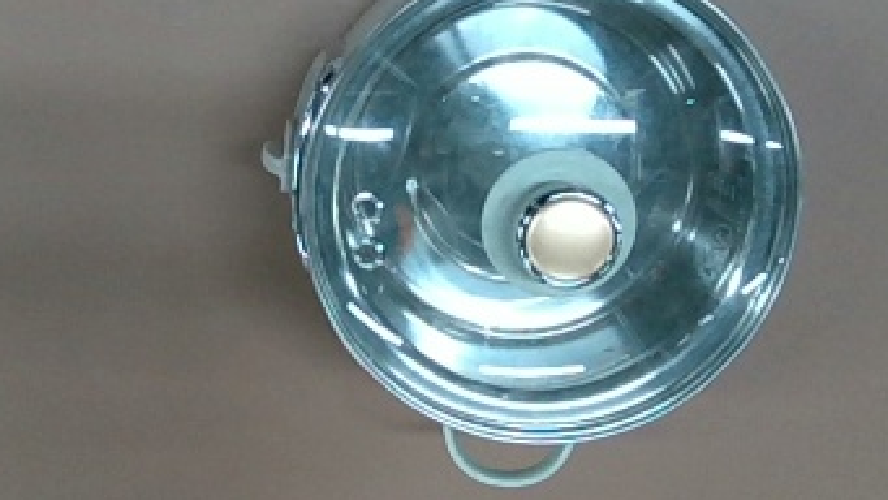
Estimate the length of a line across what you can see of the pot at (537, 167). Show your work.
Actual size ≈ 23.8 cm
Edge pixels: (336, 332), (753, 51)
Apparent size = √((753 - 336)² + (332 - 51)²) = 503 px
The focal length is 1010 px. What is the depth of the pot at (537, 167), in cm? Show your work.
Depth = focal length × actual size / apparent size = 1010 × 23.8 / 503 = 47.8 cm
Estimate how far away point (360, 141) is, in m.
0.508
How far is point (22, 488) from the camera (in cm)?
64.3
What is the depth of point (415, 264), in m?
0.541
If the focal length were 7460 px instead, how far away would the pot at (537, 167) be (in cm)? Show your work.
Depth = focal length × actual size / apparent size = 7460 × 23.8 / 503 = 353.0 cm
